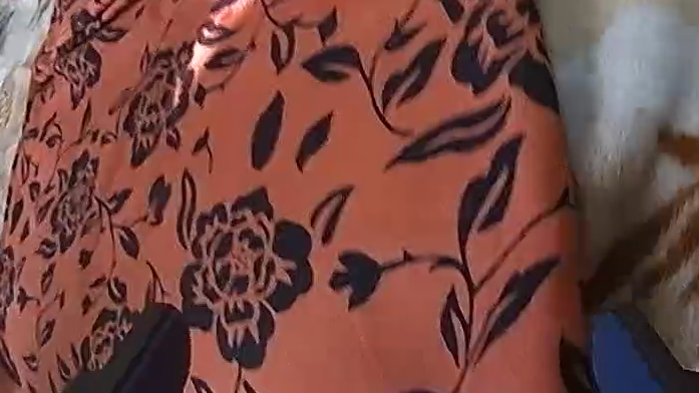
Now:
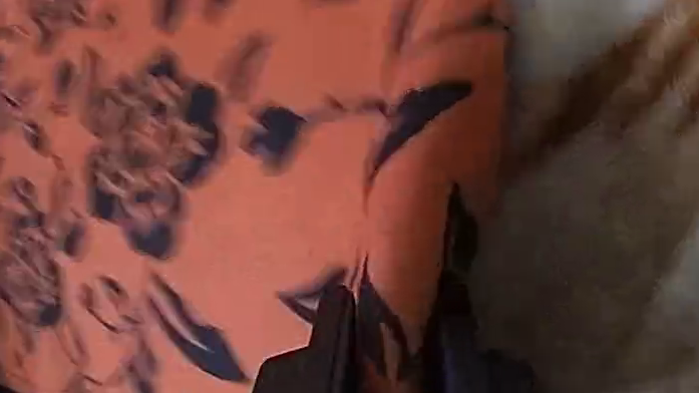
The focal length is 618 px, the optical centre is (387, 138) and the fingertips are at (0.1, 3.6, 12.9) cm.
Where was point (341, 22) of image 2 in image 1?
[419, 185]
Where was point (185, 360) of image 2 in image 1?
out of view
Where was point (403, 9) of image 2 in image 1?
[477, 184]
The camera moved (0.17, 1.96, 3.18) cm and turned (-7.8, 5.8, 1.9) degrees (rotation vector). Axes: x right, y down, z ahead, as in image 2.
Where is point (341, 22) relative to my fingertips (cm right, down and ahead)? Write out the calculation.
Same point in image 1: (419, 185)
Lens distortion: small
Without the rotation = (419, 185) rotated by (7.8, -5.8, -1.9) degrees = (356, 101)
Parallax in y = 101 - 22 = 79 px
Pixels from centre = 101 - 138 = -37 px
Depth = (focal length * move down - pixels from centre * move ahead) / parallax = (618 * 1.96 - (-37) * 3.18) / 79 = (1211.28 - (-117.66)) / 79 = 1328.94 / 79 = 16.8 cm
Right of the camera = (x - centre x) * depth / focal length = (341 - 387) * 16.8 / 618 = -1.3 cm
Down from the camera = (y - centre y) * depth / focal length = (22 - 138) * 16.8 / 618 = -3.2 cm
Offset = (right, down, depth) - fingertips = (-1.3, -3.2, 16.8) - (0.1, 3.6, 12.9) = (-1.4, -6.8, 3.9) cm
Between the fingers? no
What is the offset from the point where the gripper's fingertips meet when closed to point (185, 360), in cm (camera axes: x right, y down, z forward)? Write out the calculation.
Same point in image 1: out of view, so can't triangulate
Depth by eye ~ 18.0 cm
Right of the camera ~ -6.4 cm
Down from the camera ~ 7.0 cm
Offset = (right, down, depth) - fingertips = (-6.4, 7.0, 18.0) - (0.1, 3.6, 12.9) = (-6.5, 3.4, 5.1) cm
Between the fingers? no
